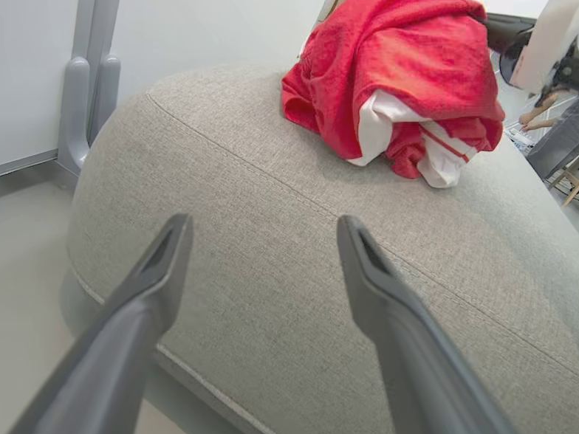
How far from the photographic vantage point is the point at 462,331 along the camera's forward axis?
0.262 metres

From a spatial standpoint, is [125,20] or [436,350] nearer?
[436,350]

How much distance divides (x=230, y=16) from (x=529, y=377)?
2.768ft

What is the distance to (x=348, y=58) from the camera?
0.276 meters

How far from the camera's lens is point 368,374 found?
0.898ft

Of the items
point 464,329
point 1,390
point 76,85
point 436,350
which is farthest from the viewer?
point 76,85

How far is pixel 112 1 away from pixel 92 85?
0.134 metres

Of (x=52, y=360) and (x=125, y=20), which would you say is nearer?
(x=52, y=360)

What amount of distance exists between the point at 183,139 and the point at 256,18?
77.3 centimetres

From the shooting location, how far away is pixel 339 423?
300 millimetres

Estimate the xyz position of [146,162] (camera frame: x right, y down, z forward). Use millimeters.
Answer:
(-119, -46, 290)

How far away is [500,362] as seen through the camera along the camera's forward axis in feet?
0.852

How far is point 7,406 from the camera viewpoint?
341mm

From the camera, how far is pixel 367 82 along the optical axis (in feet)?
0.842

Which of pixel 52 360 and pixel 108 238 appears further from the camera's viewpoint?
pixel 52 360

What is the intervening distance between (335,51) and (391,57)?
4.6 cm

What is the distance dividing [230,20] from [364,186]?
700mm

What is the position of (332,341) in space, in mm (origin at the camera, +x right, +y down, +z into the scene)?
(32, 92, 275)

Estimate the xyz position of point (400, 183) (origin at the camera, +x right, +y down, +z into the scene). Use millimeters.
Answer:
(94, -29, 315)

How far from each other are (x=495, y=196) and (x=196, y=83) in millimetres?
313

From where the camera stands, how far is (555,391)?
0.260 meters

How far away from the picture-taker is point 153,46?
2.085 ft

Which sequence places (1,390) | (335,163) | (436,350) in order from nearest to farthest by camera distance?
(436,350), (335,163), (1,390)
